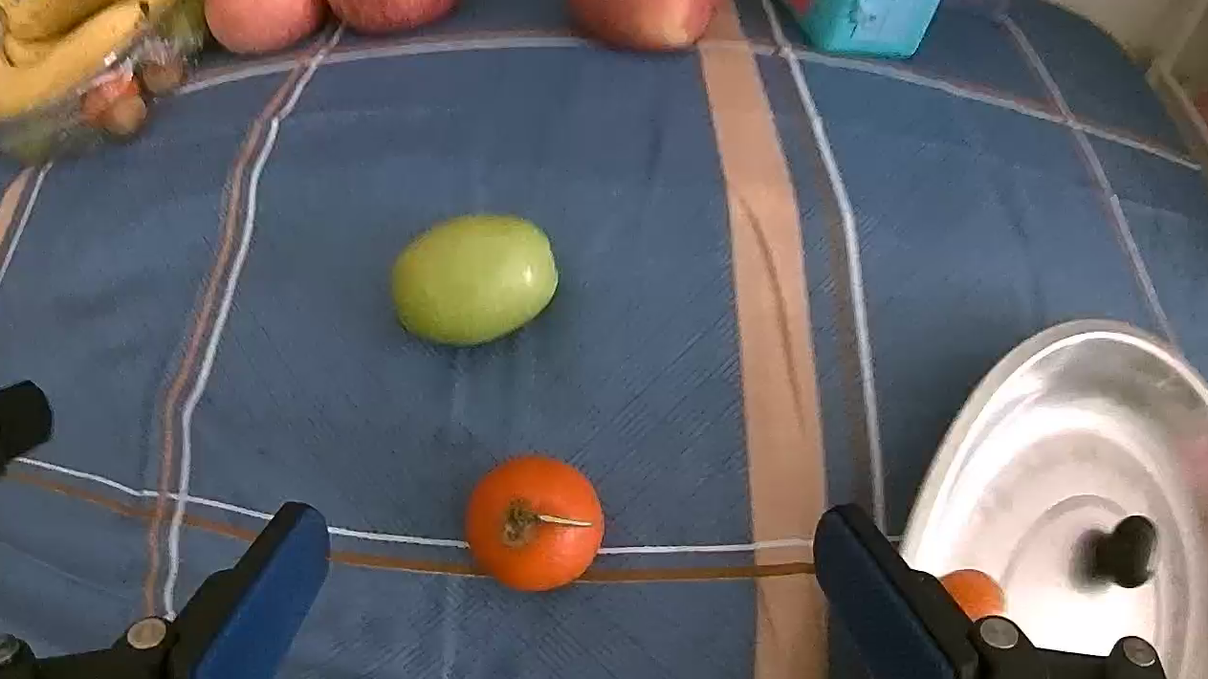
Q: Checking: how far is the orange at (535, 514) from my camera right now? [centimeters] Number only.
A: 13.8
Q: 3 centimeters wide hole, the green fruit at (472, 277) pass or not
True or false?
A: False
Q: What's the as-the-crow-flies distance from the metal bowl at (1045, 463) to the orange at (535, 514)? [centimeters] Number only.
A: 18.5
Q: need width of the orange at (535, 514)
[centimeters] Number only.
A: 3.5
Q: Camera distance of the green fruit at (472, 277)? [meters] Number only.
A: 0.166
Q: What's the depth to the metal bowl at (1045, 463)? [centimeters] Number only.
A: 16.0
